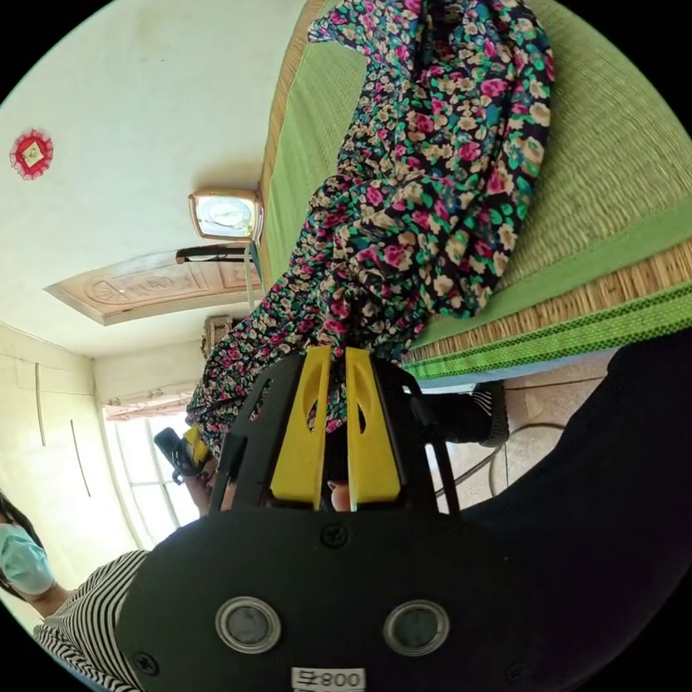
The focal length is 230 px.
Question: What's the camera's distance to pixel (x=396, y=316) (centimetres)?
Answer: 18.2

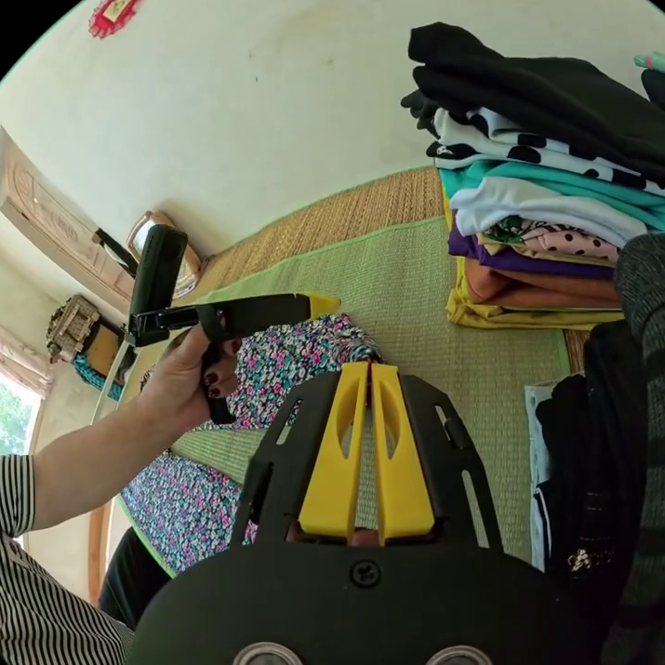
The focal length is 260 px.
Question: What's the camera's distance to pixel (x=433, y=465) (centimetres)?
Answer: 6.5

